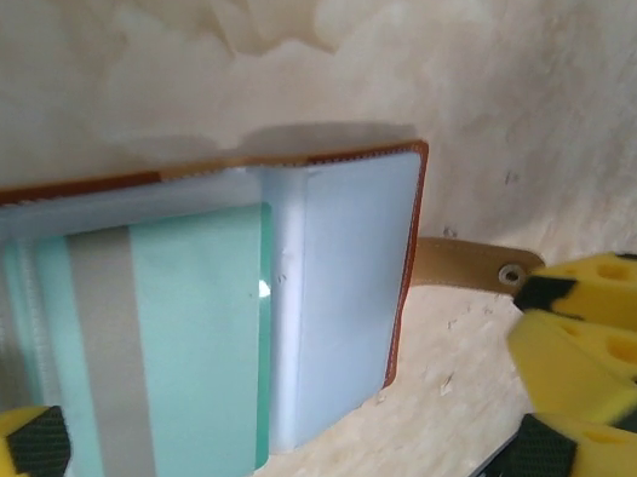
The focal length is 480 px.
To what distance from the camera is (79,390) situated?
3.95 inches

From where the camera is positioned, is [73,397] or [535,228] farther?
[535,228]

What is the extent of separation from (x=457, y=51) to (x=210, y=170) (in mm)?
110

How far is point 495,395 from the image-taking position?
12.45 inches

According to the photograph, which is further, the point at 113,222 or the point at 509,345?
the point at 509,345

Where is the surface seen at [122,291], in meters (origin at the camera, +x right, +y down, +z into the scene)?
(-0.043, 0.012, 0.101)

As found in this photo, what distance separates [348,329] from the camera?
0.162 metres

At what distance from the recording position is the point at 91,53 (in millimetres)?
94

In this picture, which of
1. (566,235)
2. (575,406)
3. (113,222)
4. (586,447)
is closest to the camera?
(586,447)

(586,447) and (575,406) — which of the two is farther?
(575,406)

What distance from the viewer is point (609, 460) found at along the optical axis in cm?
7.2

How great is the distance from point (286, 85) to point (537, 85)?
0.496ft

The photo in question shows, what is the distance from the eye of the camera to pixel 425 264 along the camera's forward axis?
0.639 feet

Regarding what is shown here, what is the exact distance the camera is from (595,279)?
0.550 ft

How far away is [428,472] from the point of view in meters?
0.279

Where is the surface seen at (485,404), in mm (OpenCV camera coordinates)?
(107, 108, 309)

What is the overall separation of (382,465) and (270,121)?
18.4 centimetres

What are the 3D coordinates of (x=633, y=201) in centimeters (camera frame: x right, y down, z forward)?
(25.8, -3.0, 40.6)

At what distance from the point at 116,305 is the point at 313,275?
5.9cm

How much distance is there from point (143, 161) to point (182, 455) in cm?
7.9

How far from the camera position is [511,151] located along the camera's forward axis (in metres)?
0.232

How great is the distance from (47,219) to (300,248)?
0.067 m

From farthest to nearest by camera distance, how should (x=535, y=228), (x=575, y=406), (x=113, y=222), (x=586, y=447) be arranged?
1. (x=535, y=228)
2. (x=575, y=406)
3. (x=113, y=222)
4. (x=586, y=447)
